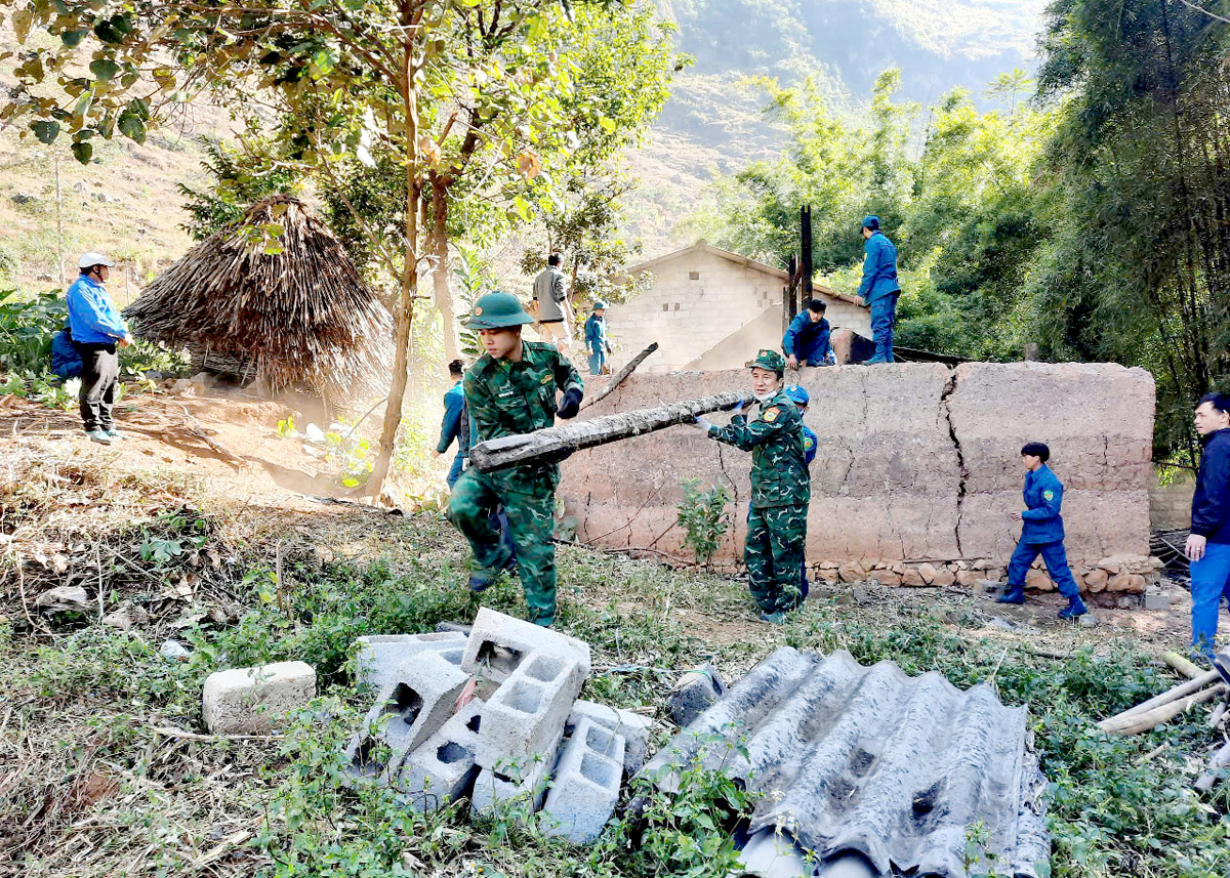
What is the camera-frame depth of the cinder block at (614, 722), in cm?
279.1
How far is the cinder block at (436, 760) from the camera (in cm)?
250.4
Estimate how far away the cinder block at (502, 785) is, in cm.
242.0
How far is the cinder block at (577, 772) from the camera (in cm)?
236.1
